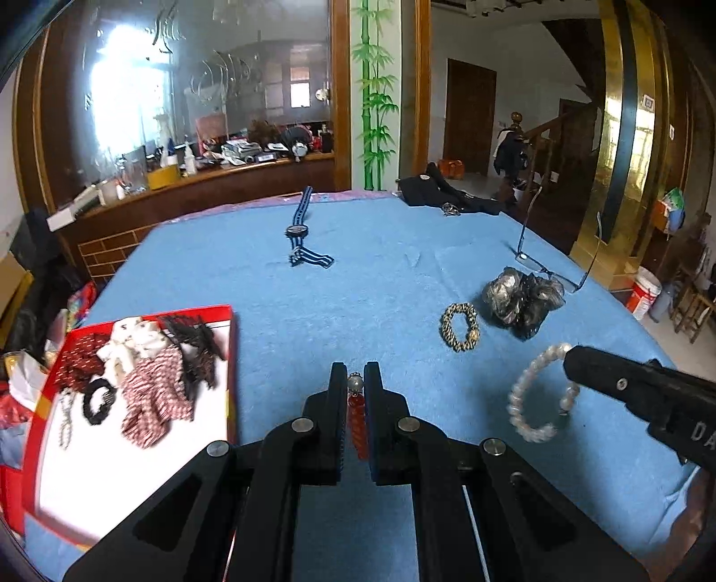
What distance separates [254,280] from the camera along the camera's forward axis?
369 mm

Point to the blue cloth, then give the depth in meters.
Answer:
(358, 287), 0.355 meters

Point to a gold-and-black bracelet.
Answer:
(461, 326)

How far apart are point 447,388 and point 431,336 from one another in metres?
0.068

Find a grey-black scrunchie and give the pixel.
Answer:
(522,298)

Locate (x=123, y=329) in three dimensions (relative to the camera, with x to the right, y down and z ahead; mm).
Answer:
(-257, 33, 223)

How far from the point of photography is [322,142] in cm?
73.6

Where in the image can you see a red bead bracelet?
[358,423]

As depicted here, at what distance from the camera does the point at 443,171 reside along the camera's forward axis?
12.549 feet

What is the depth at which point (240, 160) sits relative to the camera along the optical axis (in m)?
0.707

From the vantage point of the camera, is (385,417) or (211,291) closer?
(385,417)

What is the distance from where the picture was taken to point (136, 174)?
601mm

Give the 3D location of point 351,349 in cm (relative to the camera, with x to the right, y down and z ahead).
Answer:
(-0.5, 5.0, 27.3)

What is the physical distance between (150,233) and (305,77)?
0.680 m

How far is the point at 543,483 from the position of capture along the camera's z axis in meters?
0.046

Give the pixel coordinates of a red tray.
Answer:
[226,358]

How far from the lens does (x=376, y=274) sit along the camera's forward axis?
1.243ft

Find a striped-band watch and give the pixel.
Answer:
(298, 233)

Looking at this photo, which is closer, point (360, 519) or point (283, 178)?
point (360, 519)

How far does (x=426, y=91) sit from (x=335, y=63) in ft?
0.938

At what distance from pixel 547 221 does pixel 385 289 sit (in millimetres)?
2651

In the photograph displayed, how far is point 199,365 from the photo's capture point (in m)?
0.209

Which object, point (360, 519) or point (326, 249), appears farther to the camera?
point (326, 249)
